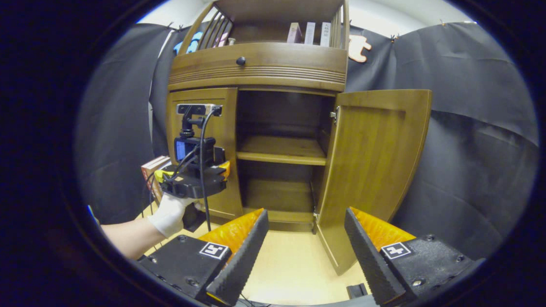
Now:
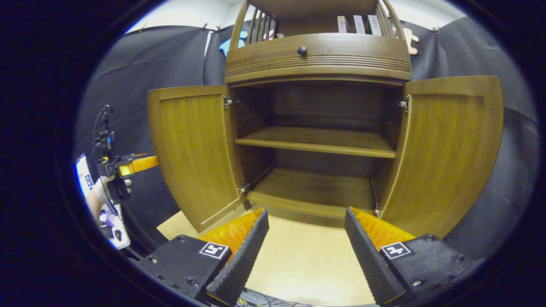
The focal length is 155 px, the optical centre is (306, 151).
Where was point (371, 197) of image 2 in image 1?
[310, 201]
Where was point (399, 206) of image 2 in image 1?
[332, 210]
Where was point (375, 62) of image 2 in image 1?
[310, 73]
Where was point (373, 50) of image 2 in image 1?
[311, 61]
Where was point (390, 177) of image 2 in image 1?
[323, 183]
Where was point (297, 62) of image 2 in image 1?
[235, 72]
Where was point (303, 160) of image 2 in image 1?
[242, 167]
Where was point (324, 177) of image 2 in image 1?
[263, 183]
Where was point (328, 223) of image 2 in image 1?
[271, 227]
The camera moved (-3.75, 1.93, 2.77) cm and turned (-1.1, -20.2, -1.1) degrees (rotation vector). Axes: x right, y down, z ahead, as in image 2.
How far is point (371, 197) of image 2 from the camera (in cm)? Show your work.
In image 1: (310, 201)
Lens distortion: too large to triangulate
Estimated depth ≈ 60.2 cm
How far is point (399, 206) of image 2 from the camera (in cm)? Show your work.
In image 1: (332, 210)
Lens distortion: too large to triangulate
Estimated depth ≈ 33.8 cm
